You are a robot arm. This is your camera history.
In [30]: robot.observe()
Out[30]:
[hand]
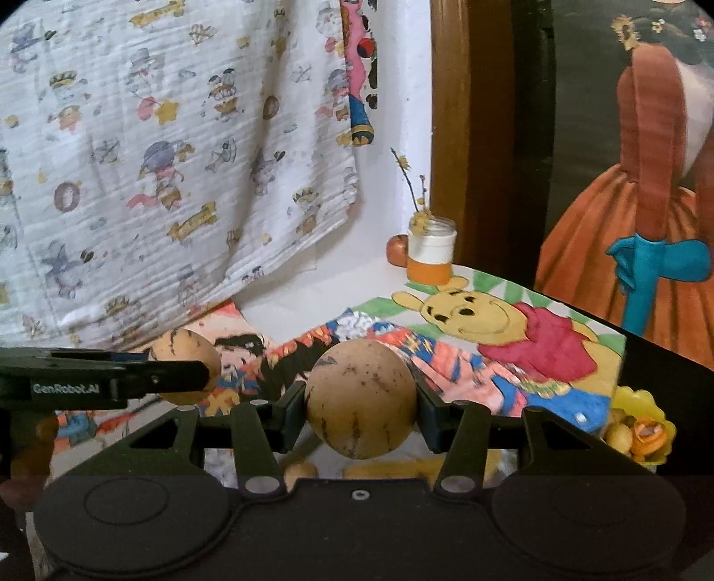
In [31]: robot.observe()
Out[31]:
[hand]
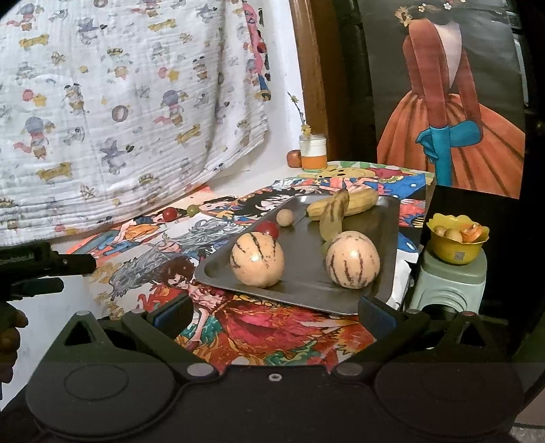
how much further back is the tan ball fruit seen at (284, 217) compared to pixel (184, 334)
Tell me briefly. 17.8 cm farther.
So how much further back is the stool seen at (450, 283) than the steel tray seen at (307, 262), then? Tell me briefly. It's 33.1 cm deeper.
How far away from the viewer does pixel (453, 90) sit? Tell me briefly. The depth is 60.1 cm.
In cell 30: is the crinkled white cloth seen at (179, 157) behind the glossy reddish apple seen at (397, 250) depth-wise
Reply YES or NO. NO
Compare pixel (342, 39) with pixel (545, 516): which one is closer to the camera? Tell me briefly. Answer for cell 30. It's pixel (545, 516).
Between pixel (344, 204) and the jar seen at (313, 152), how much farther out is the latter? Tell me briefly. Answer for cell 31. That's about 36.9 cm.
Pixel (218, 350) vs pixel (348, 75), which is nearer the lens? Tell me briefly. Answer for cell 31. Pixel (218, 350) is nearer.
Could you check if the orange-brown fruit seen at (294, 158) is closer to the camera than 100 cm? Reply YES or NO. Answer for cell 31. YES
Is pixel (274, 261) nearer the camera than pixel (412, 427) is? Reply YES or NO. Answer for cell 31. NO
